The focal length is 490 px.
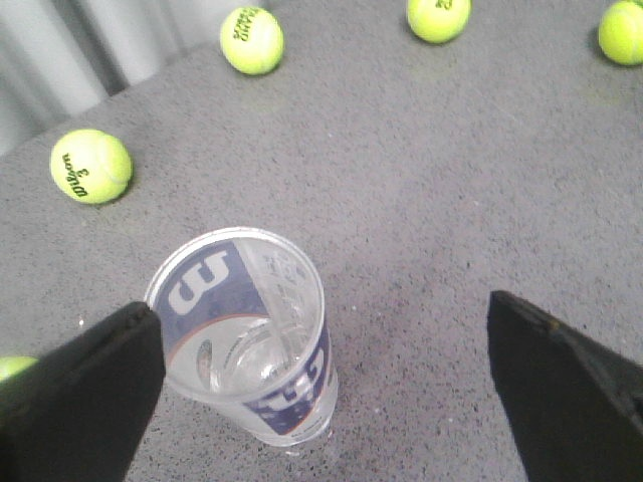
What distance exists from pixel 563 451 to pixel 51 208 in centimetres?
51.4

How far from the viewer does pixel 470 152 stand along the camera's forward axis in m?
0.49

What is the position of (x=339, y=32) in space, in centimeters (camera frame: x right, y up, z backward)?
(2.0, 22.3, -59.3)

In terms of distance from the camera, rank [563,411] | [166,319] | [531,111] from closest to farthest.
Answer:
[563,411] → [166,319] → [531,111]

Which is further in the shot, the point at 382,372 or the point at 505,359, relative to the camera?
the point at 382,372

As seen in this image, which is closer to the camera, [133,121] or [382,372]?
[382,372]

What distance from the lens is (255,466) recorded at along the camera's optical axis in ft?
1.19

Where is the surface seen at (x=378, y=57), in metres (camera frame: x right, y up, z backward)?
(0.064, 0.185, -0.567)

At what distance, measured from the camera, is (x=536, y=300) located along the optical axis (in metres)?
0.41

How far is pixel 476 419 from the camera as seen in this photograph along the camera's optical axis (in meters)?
0.37

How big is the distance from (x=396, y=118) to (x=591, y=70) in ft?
0.71

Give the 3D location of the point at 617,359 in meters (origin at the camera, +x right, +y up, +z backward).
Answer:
(0.045, -0.022, -0.076)

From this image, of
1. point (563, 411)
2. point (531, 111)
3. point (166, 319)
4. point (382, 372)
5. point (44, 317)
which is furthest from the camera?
point (531, 111)

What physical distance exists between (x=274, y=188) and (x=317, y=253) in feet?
0.28

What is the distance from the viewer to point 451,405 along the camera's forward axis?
0.38m

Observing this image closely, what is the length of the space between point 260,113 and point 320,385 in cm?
35.8

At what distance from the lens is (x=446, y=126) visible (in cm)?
51.1

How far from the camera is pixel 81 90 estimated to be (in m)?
0.54

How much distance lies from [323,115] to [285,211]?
124 millimetres

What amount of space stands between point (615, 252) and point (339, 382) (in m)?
0.26

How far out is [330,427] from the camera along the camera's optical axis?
0.37 metres

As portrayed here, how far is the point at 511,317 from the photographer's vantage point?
0.317ft

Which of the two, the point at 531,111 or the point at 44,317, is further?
the point at 531,111
